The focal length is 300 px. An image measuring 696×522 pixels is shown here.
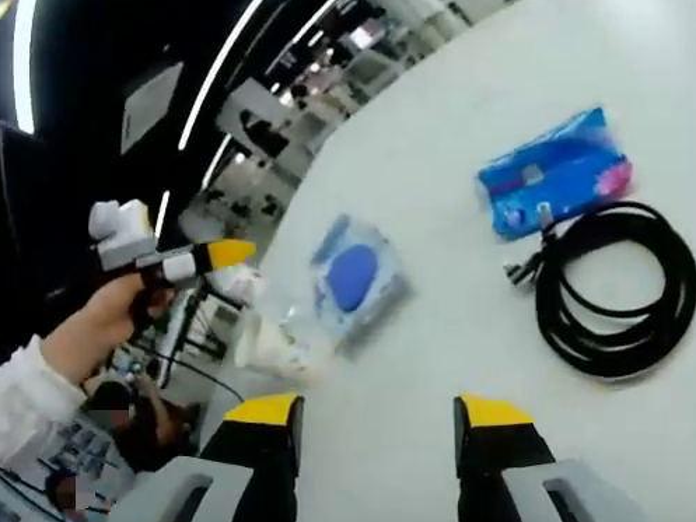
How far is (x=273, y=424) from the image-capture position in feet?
0.279

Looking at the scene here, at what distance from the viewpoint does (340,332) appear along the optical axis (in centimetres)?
32.6

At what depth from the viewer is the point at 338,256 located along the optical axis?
41.1cm

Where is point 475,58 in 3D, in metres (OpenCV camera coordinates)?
(0.264, -0.441, 0.486)

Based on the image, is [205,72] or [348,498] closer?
[348,498]

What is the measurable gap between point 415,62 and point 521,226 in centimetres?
289.1

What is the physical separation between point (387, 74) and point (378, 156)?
2.289 metres

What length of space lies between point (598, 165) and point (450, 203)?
16.6 centimetres

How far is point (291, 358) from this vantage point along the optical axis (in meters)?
0.311

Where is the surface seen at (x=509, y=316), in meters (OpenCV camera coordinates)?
(0.109, 0.039, 0.179)

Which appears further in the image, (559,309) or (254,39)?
(254,39)

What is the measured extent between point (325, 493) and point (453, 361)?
0.172 meters

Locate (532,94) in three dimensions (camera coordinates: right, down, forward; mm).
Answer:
(228, -212, 276)

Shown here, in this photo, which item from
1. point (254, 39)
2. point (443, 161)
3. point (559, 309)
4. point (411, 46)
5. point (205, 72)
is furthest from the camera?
point (254, 39)

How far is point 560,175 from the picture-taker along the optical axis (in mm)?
182

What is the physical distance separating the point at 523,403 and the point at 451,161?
0.973 feet

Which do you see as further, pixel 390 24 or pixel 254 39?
pixel 254 39

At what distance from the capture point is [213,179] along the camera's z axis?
5071 millimetres

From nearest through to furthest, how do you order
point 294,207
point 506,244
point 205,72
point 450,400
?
point 450,400 → point 506,244 → point 294,207 → point 205,72

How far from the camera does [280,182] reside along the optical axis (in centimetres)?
423.3

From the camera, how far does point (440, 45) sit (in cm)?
205.5

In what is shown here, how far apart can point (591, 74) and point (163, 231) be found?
614.7 cm

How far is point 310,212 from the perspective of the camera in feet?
2.378
